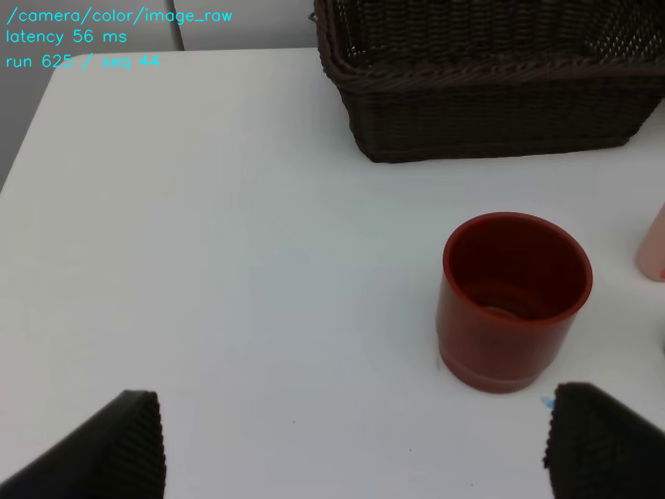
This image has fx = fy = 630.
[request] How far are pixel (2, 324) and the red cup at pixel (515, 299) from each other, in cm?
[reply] approximately 35.8cm
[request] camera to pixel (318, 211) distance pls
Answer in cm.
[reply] approximately 52.2cm
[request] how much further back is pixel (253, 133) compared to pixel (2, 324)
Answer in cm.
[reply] approximately 14.1cm
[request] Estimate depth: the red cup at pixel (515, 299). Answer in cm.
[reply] approximately 44.1cm
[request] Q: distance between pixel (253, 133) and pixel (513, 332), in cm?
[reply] approximately 33.0cm
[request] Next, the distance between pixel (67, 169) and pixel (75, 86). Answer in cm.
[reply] approximately 12.1cm
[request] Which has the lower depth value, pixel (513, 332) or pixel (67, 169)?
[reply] pixel (513, 332)
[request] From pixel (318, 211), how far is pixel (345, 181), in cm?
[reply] approximately 4.3cm
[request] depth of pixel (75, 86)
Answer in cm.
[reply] approximately 62.2cm
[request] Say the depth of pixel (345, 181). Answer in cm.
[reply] approximately 54.5cm
